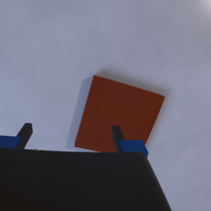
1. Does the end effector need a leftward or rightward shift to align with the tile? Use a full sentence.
The side of the gripper that the tile is on is the right.
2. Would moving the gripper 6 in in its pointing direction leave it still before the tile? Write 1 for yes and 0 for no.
0
